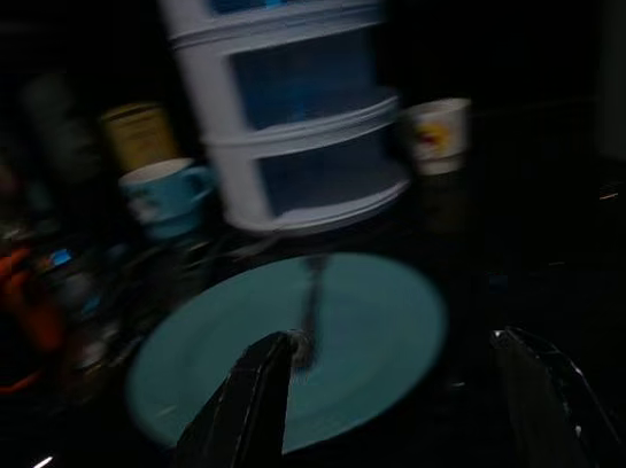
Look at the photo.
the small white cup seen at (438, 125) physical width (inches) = 3
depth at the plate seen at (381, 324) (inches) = 13
